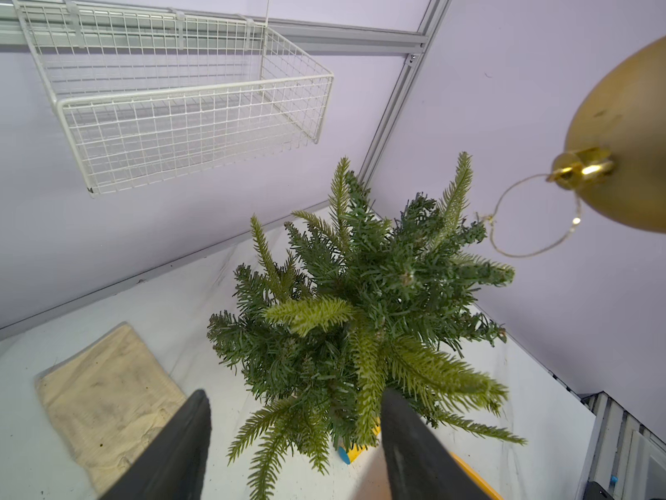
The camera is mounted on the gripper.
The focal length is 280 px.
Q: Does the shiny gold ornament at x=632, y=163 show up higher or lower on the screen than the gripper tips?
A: higher
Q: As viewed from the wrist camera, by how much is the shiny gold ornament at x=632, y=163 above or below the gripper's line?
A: 7.1 cm up
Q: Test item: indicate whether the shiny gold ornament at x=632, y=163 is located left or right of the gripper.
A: right
